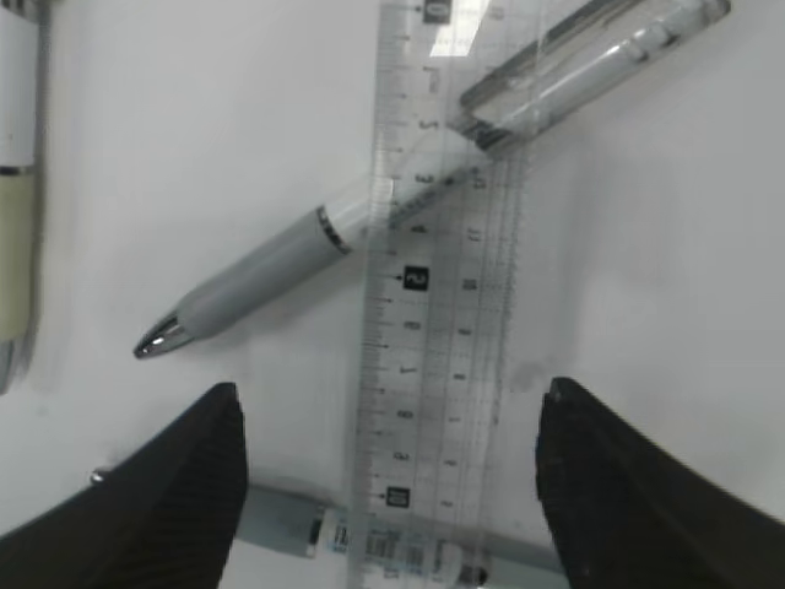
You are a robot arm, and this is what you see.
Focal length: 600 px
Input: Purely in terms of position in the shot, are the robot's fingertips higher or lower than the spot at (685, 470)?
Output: The robot's fingertips are higher in the shot.
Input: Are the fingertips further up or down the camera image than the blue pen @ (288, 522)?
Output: In the camera image, the fingertips appear further up.
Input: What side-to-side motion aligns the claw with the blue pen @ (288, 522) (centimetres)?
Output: Best guess: 2 cm left.
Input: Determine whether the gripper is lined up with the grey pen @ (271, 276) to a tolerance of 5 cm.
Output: Yes.
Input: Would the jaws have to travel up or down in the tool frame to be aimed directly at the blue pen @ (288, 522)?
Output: Go down.
